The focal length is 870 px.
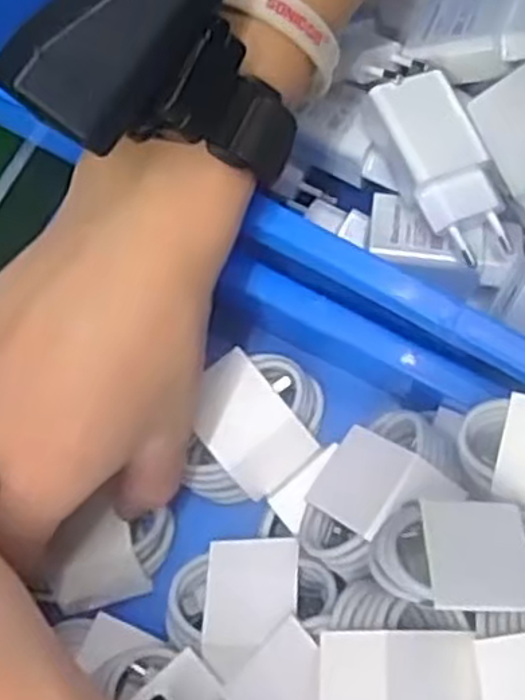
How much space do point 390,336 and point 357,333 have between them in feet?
0.04

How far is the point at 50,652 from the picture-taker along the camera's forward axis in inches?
10.58

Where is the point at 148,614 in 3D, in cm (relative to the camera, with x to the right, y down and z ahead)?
(-4.3, 10.4, 36.1)

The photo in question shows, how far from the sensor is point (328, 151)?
368 mm

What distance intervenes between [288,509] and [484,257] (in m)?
0.13

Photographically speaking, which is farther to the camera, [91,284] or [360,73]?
[360,73]

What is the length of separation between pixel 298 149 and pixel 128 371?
0.15 meters

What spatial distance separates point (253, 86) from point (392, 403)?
0.15 meters

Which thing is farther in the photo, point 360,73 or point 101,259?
point 360,73

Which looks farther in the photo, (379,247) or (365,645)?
(379,247)

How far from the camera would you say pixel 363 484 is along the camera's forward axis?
0.32m

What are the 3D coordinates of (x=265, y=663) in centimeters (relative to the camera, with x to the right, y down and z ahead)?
(0.2, 11.1, 31.9)

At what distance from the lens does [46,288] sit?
270mm

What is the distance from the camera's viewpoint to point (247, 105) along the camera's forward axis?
26.7 cm

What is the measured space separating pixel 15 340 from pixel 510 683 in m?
0.19

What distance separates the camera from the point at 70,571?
14.02 inches

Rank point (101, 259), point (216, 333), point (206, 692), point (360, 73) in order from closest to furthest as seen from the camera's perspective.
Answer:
point (101, 259)
point (206, 692)
point (360, 73)
point (216, 333)

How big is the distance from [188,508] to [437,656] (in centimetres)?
12.7

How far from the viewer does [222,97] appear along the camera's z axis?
0.864 feet

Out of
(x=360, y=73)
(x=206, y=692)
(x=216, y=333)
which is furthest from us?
(x=216, y=333)

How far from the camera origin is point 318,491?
0.34 meters

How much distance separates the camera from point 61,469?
279 mm

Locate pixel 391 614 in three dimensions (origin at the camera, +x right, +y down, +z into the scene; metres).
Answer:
(0.043, 0.086, 0.285)
